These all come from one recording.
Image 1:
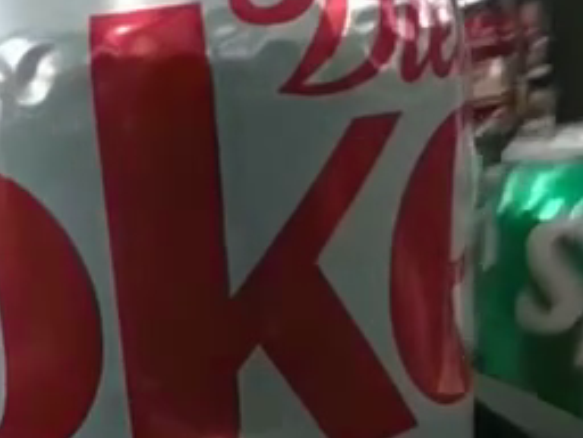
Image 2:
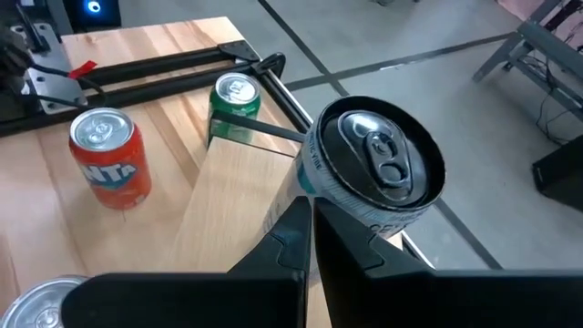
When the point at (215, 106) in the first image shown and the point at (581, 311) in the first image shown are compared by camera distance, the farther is the point at (581, 311) in the first image shown.
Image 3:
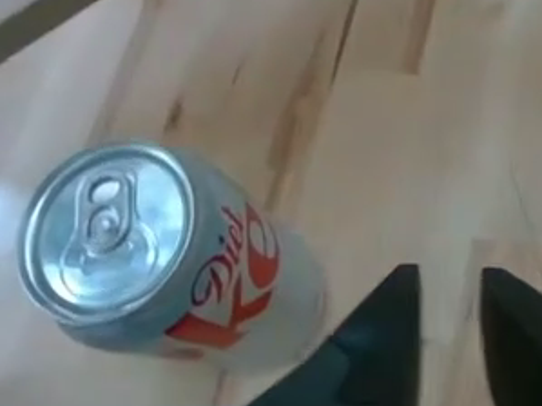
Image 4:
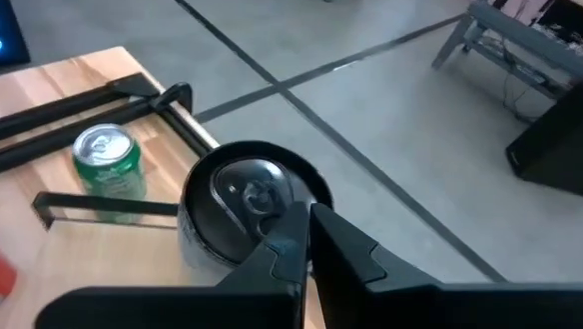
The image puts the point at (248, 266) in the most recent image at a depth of 6.5 cm.
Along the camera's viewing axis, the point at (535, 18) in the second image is 209.7 cm out.
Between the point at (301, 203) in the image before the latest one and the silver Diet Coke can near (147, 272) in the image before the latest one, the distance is 13.5 cm.
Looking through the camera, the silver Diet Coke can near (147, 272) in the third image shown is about 16.6 cm away.
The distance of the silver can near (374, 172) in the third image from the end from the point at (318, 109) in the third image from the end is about 173.4 cm.
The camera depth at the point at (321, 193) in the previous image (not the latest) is 29.0 cm.
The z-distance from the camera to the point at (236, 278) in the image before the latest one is 18.2 cm.
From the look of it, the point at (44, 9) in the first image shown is 6.3 cm from the camera.
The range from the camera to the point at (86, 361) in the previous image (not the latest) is 30.5 cm.
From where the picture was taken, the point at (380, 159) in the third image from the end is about 11.5 cm away.
